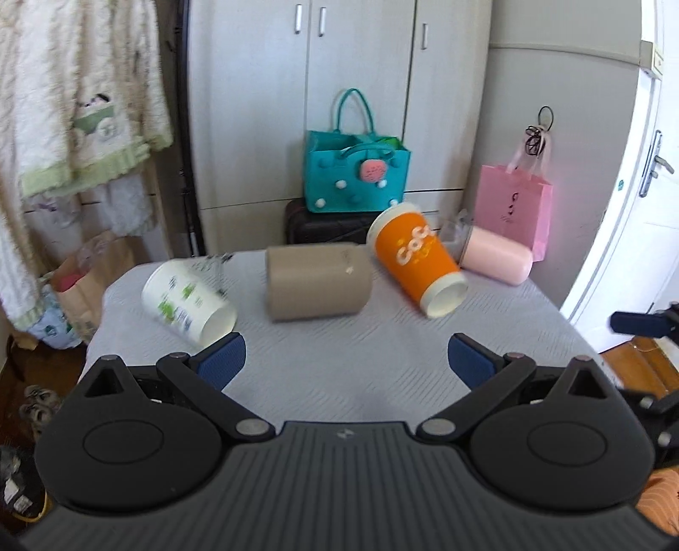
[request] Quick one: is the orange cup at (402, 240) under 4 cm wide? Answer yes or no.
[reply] no
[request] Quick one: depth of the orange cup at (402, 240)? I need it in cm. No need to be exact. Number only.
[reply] 38
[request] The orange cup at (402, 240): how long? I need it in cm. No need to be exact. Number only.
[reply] 15
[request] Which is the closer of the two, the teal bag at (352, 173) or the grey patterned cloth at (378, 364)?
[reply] grey patterned cloth
